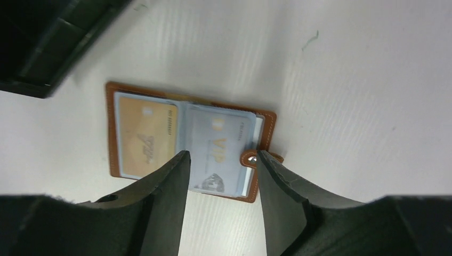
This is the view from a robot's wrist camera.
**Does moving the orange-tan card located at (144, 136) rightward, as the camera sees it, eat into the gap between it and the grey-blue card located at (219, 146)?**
yes

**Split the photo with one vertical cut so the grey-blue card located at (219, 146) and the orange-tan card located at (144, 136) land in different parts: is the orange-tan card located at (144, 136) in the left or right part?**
left

